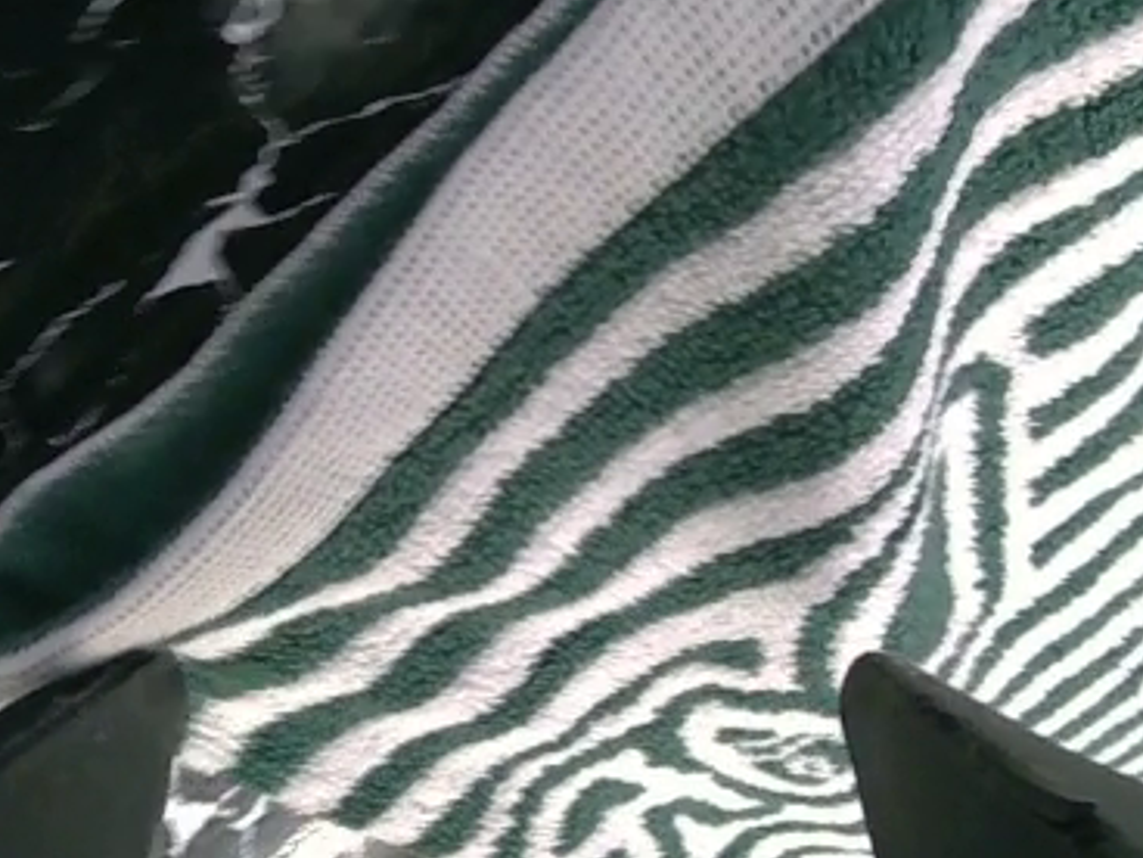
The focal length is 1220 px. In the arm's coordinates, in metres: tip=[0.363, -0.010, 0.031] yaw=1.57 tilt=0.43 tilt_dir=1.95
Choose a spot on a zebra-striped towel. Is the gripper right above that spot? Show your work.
Zebra-striped towel: pixel (958, 253)
Where the gripper would land: (462, 612)
Error right in the picture ≈ 0.065 m
Error up in the picture ≈ 0.041 m
Picture right, in the arm's axes = (cos(yaw), sin(yaw)) = (cos(1.57), sin(1.57)) = (0.001, 1.000)
Picture up, in the arm's axes = (-sin(yaw), cos(yaw)) = (-1.000, 0.001)
Move = error right · picture right + error up · picture up = 0.065 · (0.001, 1.000) + 0.041 · (-1.000, 0.001) = (-0.041, 0.065) m
New position = tip + move = (0.363, -0.010) + (-0.041, 0.065) = (0.322, 0.055) m
Length of the move = √((-0.041)² + 0.065²) = 0.077 m
Lined up (within 0.02 m)? 0.077 ≥ 0.02, so no
